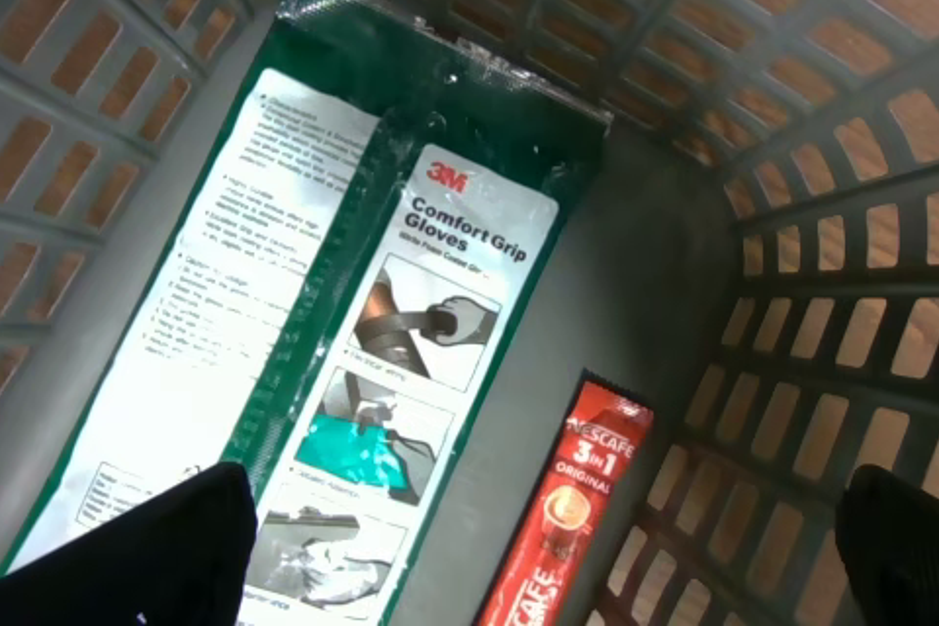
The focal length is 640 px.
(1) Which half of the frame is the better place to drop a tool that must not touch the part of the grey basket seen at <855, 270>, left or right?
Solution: Left.
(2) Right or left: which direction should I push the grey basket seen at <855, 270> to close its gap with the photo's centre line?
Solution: Left.
